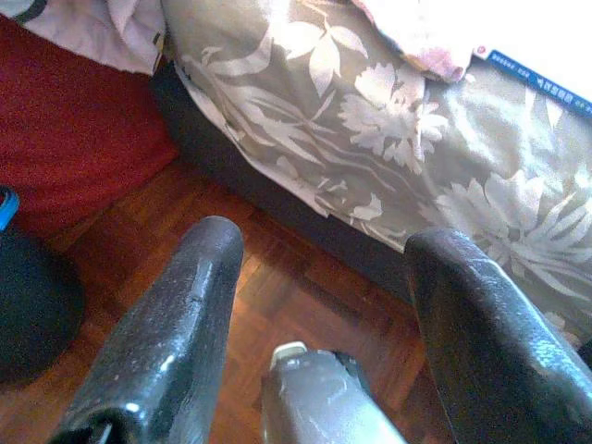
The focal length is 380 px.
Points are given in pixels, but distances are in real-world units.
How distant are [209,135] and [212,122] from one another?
0.05m

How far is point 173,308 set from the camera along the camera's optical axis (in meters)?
0.06

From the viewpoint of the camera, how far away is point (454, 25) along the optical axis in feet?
0.97

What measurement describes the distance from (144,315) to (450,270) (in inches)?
2.34

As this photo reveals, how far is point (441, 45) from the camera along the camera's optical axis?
29.4 centimetres

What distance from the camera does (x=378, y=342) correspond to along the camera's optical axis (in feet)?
2.09

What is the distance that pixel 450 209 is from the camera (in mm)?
366

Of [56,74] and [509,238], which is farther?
[56,74]

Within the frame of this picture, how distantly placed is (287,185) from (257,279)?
0.742 feet

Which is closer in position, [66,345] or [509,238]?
[509,238]

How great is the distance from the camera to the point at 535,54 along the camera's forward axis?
0.30m

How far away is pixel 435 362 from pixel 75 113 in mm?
593

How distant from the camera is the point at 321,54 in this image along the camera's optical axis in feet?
1.10

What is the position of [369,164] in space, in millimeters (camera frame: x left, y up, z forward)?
(-75, 61, 391)

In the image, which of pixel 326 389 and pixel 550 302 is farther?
pixel 550 302

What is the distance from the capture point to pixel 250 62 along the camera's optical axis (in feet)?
1.23

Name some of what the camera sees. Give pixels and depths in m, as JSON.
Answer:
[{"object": "wooden floor", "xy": [305, 288], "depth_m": 0.669}]

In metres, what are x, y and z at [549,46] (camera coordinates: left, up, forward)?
(-0.210, 0.146, 0.307)
